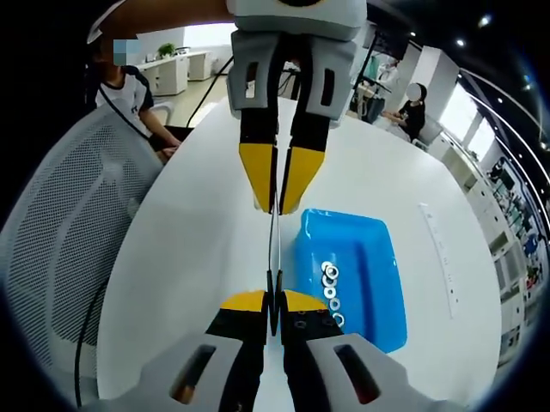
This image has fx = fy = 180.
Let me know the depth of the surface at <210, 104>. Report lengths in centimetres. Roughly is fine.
Its depth is about 213 centimetres.

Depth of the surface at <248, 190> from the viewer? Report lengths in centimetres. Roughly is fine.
Close to 28 centimetres.

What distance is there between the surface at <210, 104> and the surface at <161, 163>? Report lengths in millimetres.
Just about 2435 millimetres.

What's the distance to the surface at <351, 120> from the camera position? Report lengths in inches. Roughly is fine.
Roughly 24 inches.

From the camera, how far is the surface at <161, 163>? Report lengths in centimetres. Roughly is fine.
27 centimetres, roughly.

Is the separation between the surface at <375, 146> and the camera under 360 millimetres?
no

